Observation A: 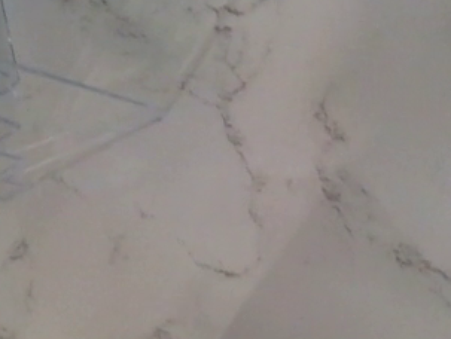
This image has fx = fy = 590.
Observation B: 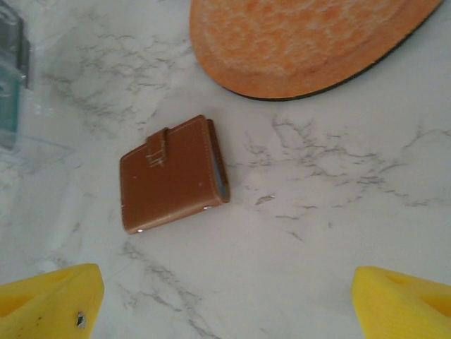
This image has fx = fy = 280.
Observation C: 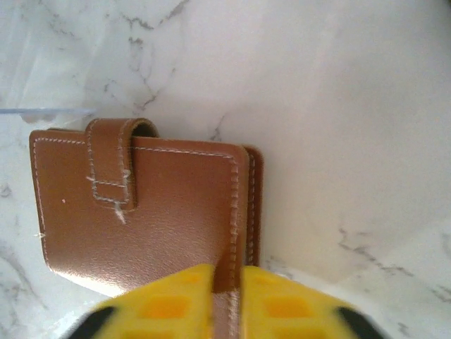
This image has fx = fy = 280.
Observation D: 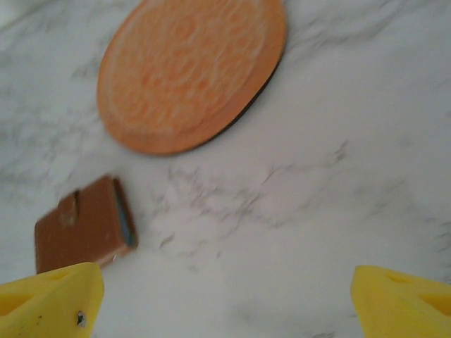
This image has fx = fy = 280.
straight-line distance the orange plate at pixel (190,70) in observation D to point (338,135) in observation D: 15 centimeters
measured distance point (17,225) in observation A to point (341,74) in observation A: 16 centimeters
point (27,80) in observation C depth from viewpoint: 14 centimeters
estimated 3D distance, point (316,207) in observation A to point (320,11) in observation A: 6 centimeters
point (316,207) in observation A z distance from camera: 19 centimeters
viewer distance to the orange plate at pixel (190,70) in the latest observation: 26 centimeters
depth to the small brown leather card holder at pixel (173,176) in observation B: 22 centimeters
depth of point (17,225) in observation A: 26 centimeters
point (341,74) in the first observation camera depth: 19 centimeters
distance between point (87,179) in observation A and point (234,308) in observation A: 8 centimeters
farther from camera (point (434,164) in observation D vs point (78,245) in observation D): point (78,245) in observation D
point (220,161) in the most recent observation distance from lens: 23 centimeters
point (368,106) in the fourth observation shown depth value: 20 centimeters
